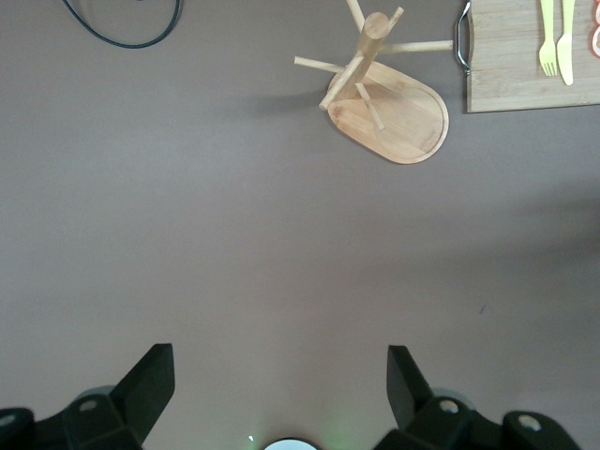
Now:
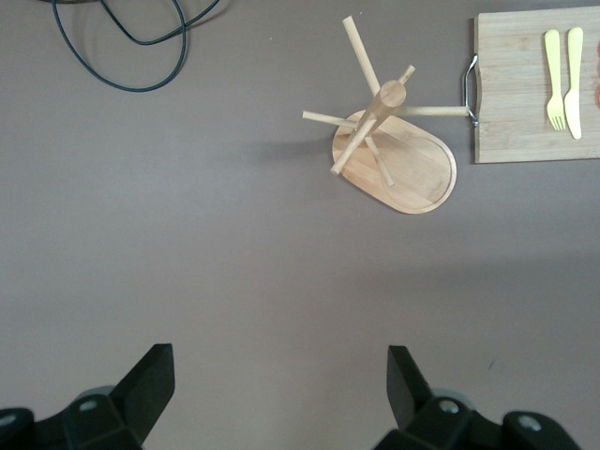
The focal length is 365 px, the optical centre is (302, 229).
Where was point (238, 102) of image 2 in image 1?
[234, 56]
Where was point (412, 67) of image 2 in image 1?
[400, 9]
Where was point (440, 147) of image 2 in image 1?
[432, 97]
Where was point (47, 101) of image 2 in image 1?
[46, 59]
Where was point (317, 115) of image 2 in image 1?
[309, 61]
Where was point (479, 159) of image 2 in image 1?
[471, 108]
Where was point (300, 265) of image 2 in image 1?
[297, 216]
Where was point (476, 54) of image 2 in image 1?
[469, 1]
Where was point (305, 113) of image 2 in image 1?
[297, 59]
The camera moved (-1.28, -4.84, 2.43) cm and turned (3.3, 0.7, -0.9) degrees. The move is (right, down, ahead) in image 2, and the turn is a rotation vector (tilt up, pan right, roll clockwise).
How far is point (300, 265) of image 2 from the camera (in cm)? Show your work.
In image 1: (297, 216)
Lens distortion: small
Without the rotation = (297, 216) rotated by (-3.3, -0.7, 0.9) degrees = (293, 237)
Parallax in y = 237 − 265 = -28 px
Pixels from centre = 237 − 229 = 8 px
Depth = (focal length × move down − pixels from centre × move ahead) / parallax = (365 × (-4.84) − 8 × 2.43) / (-28) = (-1766.6 − 19.44) / (-28) = -1786.04 / (-28) = 63.8 cm
